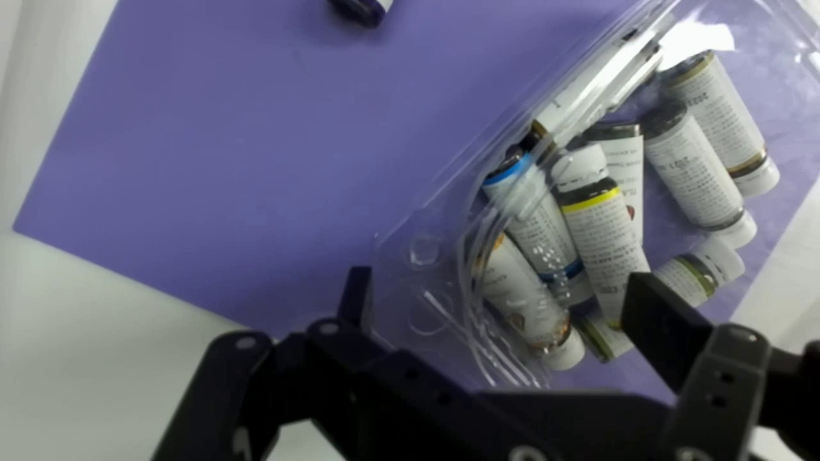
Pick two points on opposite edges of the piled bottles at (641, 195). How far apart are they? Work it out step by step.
True span ≈ 14.4 cm
Edges: (481, 291), (756, 128)
Span in pixels = √((756 − 481)² + (291 − 128)²) = 320 px
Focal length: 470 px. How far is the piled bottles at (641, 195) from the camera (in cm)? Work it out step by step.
Depth = focal length × true span / span in pixels = 470 × 14.4 / 320 = 21.1 cm
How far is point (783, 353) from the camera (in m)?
0.118
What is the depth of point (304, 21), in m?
0.183
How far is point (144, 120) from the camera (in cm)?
17.9
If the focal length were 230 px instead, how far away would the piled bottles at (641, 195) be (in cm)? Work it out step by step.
Depth = focal length × true span / span in pixels = 230 × 14.4 / 320 = 10.3 cm
